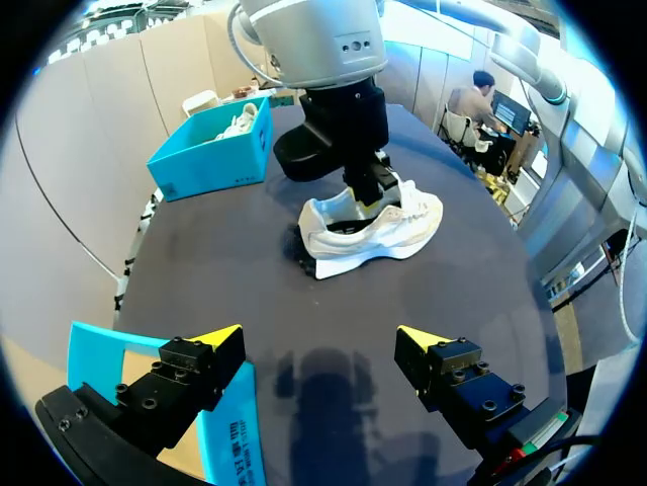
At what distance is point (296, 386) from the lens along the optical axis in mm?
248

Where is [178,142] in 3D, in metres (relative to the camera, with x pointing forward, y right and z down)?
(0.516, -0.462, -0.343)

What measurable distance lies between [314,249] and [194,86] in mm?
2743

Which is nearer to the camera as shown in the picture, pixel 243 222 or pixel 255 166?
pixel 243 222

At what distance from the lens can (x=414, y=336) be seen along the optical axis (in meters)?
0.088

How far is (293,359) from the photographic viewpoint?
0.271 m

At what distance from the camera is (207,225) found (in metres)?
0.426

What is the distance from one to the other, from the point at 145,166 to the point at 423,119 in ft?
9.809

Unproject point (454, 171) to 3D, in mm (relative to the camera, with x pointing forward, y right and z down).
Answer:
(531, 406, -233)

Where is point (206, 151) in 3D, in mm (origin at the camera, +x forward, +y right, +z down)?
(397, -258, -218)

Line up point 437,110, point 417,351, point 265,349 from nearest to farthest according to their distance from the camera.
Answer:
1. point 417,351
2. point 265,349
3. point 437,110

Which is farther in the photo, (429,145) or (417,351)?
(429,145)

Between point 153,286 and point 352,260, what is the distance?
0.401 metres

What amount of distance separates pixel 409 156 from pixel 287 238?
0.456 metres

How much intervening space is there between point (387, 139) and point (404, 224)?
15.1 centimetres

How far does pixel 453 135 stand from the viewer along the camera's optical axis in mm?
1601

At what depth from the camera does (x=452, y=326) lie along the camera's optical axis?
0.284 metres

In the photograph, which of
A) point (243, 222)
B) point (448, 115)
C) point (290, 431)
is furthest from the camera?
point (448, 115)

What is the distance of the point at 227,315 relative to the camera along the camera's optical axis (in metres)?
0.310

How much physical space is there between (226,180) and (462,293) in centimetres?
56.8

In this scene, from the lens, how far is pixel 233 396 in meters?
0.177

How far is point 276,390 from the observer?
0.801 feet
